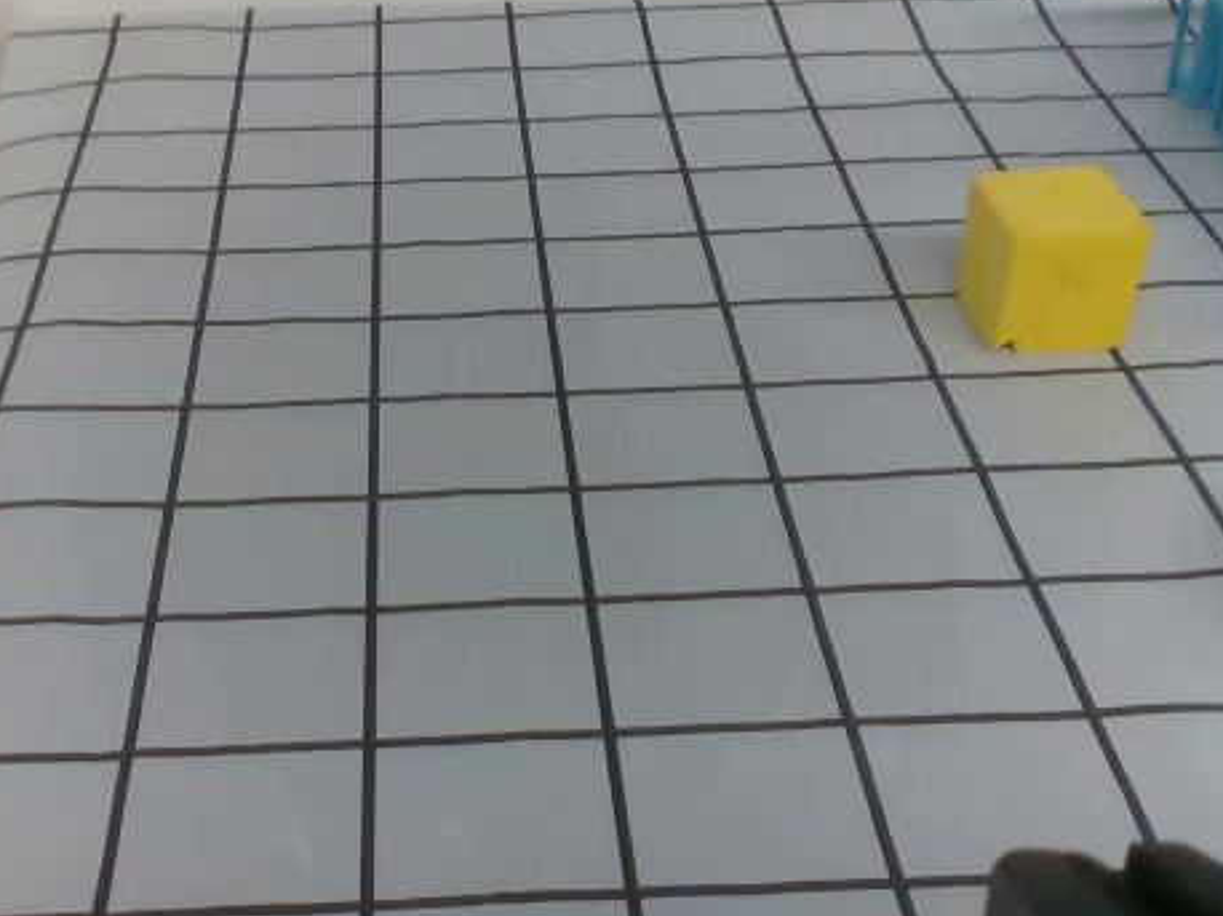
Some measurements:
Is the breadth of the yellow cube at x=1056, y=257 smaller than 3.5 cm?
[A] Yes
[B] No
[B]
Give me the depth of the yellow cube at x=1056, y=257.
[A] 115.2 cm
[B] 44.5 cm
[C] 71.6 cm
[B]
